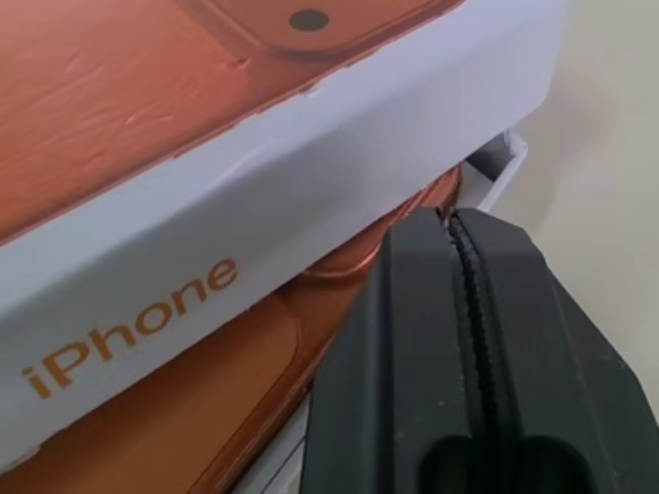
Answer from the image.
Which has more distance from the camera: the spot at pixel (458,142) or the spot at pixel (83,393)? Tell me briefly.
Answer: Looks like the spot at pixel (458,142).
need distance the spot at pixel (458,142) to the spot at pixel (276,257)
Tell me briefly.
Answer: Best guess: 1.6in.
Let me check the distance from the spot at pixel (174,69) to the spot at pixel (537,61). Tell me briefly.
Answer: Best guess: 2.6in.
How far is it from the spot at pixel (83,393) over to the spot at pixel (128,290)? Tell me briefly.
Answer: Best guess: 0.7in.
